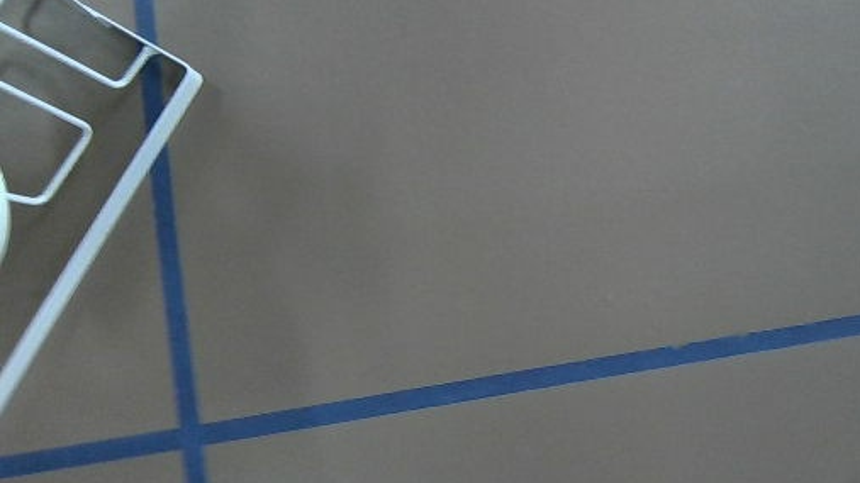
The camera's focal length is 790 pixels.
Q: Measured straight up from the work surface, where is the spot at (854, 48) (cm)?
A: 0.0 centimeters
